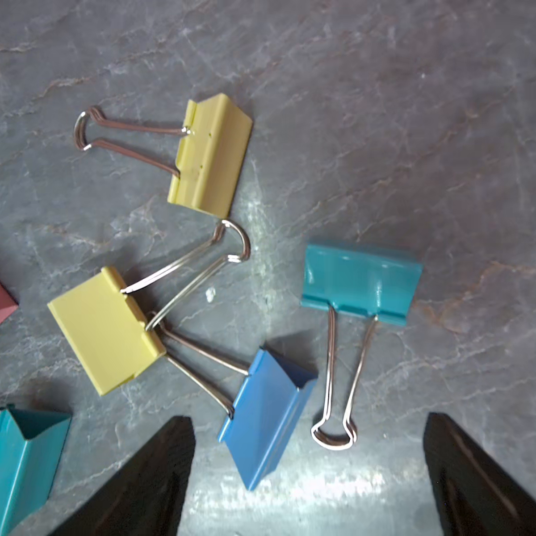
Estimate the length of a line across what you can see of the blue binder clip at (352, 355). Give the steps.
Real size ≈ 9.8 cm
Endpoints: (341, 449), (365, 246)
Size in pixels = √((365 − 341)² + (449 − 246)²) = 204 px
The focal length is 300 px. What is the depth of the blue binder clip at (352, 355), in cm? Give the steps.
Distance from the camera = focal length × real size ÷ size in pixels = 300 × 9.8 ÷ 204 = 14.4 cm
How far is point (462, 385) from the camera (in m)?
0.147
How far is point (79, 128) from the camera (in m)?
0.170
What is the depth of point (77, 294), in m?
0.152
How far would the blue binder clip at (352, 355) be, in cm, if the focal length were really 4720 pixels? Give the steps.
Distance from the camera = focal length × real size ÷ size in pixels = 4720 × 9.8 ÷ 204 = 226.7 cm
